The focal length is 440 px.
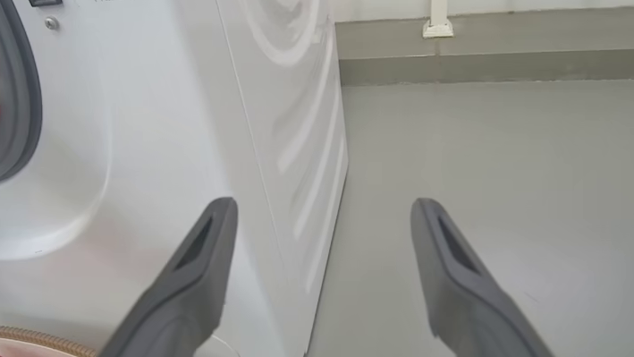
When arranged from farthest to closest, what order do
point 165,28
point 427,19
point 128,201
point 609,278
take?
point 427,19 > point 609,278 > point 128,201 > point 165,28

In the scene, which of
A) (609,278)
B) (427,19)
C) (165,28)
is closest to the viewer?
(165,28)

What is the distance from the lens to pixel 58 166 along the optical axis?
365 millimetres

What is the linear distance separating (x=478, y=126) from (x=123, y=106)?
796 mm

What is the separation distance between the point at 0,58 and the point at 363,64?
0.892m

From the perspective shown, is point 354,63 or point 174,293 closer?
point 174,293

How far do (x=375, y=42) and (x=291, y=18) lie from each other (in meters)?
0.757

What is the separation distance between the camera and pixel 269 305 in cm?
41.2

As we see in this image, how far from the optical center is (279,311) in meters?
0.435

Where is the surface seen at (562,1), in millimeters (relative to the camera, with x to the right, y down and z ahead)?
(641, -463, 1138)

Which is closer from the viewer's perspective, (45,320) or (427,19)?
(45,320)

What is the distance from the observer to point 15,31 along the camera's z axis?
0.289 meters

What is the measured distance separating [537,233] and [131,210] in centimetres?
59.2

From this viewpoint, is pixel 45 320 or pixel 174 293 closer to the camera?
pixel 174 293

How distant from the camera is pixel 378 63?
1.090 meters

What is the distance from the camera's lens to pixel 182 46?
0.836ft

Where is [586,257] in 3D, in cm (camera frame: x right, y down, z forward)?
(38.6, 11.3, 63.1)

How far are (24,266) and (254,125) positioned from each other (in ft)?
0.958

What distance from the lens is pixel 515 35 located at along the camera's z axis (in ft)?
3.542

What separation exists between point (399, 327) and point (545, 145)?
19.66 inches

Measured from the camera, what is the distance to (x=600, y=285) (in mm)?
591

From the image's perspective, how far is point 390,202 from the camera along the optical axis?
0.778 metres

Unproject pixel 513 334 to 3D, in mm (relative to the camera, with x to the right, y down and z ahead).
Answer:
(32, 25, 71)
